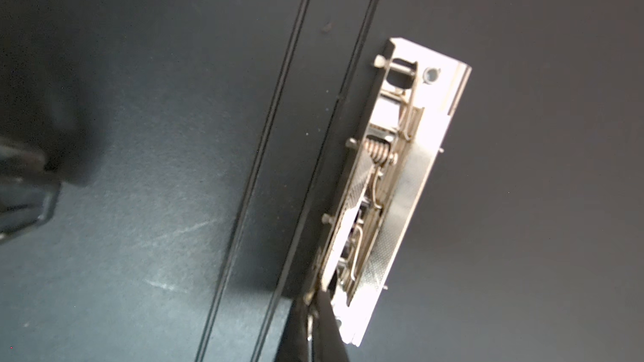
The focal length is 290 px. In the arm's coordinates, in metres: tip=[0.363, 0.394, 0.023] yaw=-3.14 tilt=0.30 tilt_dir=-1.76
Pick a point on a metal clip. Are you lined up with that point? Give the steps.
Metal clip: at (402, 171)
Where the gripper would land: (301, 291)
Offset right in the image ≈ 0.032 m
Offset up in the image ≈ 0.043 m
Image right, in the arm's axes = (cos(yaw), sin(yaw)) = (cos(-3.14), sin(-3.14)) = (-1.000, -0.002)
Image up, in the arm's axes = (-sin(yaw), cos(yaw)) = (0.002, -1.000)
Move = offset right · image right + offset up · image up = 0.032 · (-1.000, -0.002) + 0.043 · (0.002, -1.000) = (-0.032, -0.043) m
Goal = tip + move = (0.363, 0.394) + (-0.032, -0.043) = (0.331, 0.351) m
Length of the move = √((-0.032)² + (-0.043)²) = 0.054 m
Lined up (within 0.02 m)? 0.054 ≥ 0.02, so no
